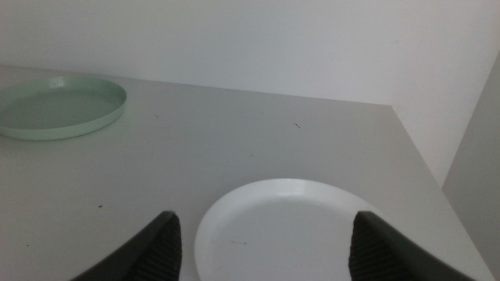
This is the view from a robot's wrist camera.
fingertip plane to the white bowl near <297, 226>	20.3 cm
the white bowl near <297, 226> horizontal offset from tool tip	4.0 cm to the right
